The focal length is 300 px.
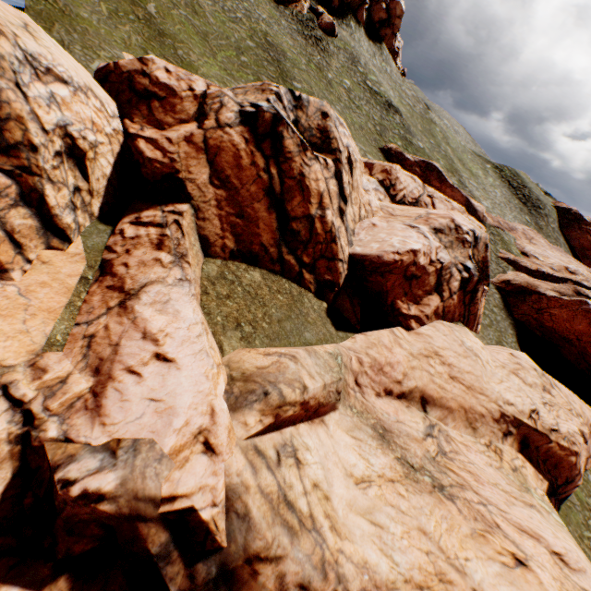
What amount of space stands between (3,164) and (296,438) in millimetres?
14036

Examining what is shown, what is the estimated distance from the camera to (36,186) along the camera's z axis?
416 inches

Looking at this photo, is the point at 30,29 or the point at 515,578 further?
the point at 30,29

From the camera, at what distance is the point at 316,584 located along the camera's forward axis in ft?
27.2

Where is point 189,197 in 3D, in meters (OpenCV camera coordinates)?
(-5.34, -4.97, 14.94)

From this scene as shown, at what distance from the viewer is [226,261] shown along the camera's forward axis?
53.3 ft

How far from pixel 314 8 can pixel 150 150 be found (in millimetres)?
51312

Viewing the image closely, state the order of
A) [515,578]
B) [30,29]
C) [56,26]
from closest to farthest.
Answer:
[515,578], [30,29], [56,26]

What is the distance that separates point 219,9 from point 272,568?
4824cm

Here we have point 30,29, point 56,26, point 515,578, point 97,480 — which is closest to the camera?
point 97,480

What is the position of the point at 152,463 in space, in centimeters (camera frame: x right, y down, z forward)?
(-390, 458, 808)

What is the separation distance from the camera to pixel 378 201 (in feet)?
87.8

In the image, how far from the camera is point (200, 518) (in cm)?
793

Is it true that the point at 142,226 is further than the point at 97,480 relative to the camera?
Yes

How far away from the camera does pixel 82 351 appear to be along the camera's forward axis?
10438 millimetres

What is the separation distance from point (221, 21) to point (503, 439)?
46.0 m

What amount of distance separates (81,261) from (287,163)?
11.4 m

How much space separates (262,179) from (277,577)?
16.4 m

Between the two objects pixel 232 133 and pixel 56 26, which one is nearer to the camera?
pixel 232 133

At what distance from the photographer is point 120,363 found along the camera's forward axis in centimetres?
998

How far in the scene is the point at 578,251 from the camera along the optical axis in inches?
2416

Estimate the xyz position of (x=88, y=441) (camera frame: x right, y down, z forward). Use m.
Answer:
(-5.77, 4.07, 8.23)

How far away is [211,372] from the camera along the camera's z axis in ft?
35.4
